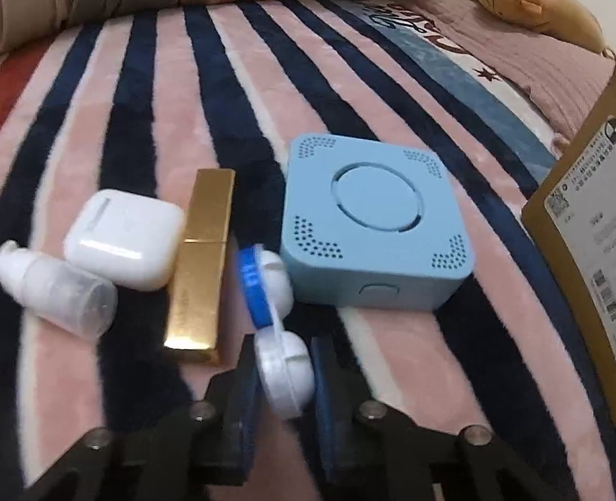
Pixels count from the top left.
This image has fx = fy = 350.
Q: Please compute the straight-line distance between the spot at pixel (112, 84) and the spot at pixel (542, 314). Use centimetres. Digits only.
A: 33.9
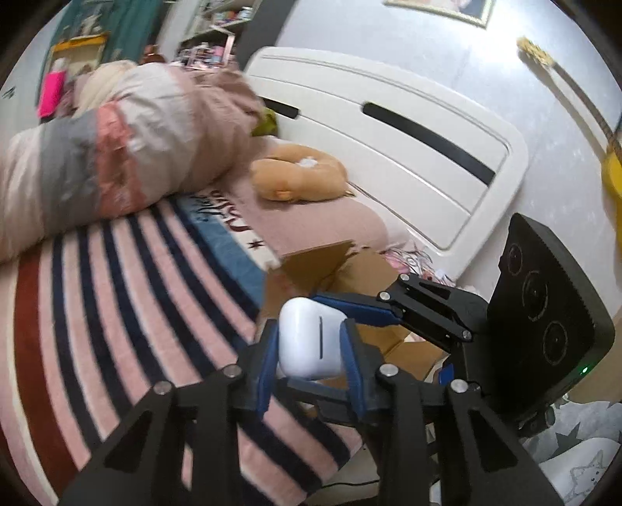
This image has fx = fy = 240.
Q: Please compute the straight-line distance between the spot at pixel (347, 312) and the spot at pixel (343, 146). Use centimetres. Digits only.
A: 85.3
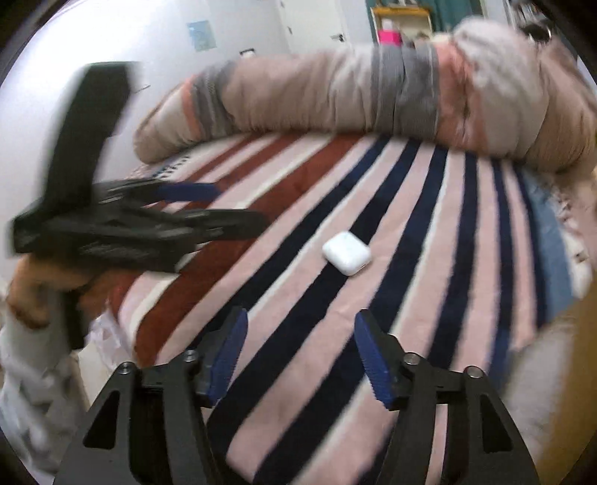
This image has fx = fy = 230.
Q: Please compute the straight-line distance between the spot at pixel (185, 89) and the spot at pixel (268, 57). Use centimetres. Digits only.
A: 29.1
